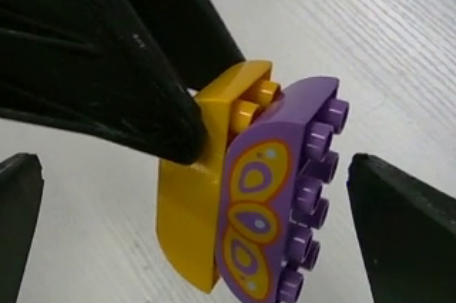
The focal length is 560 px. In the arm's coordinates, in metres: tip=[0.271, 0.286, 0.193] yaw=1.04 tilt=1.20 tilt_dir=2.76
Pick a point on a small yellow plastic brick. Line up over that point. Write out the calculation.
Small yellow plastic brick: pixel (188, 218)
Where the gripper would land: (191, 165)
Error right in the image: about -0.004 m
Error up in the image: about -0.013 m
Image right, in the arm's axes = (cos(yaw), sin(yaw)) = (cos(1.04), sin(1.04)) = (0.506, 0.862)
Image up, in the arm's axes = (-sin(yaw), cos(yaw)) = (-0.862, 0.506)
Move = error right * image right + error up * image up = -0.004 * (0.506, 0.862) + (-0.013) * (-0.862, 0.506) = (0.009, -0.010) m
Goal = tip + move = (0.271, 0.286) + (0.009, -0.010) = (0.280, 0.276) m
Distance to move = sqrt(0.009^2 + (-0.010)^2) = 0.013 m
Lined up to begin with (within 0.02 m)? 0.013 < 0.02, so yes
